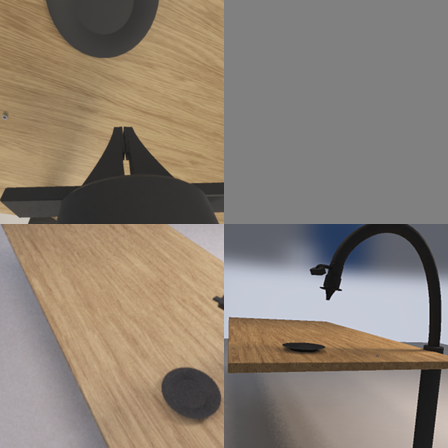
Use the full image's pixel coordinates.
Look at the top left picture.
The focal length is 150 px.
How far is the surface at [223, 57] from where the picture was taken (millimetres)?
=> 288mm
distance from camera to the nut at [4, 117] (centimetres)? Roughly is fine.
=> 31cm
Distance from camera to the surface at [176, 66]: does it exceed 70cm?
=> nope
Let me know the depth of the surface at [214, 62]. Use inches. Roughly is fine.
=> 11in
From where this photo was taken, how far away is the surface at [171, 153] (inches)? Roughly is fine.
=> 15in
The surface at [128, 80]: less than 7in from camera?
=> nope
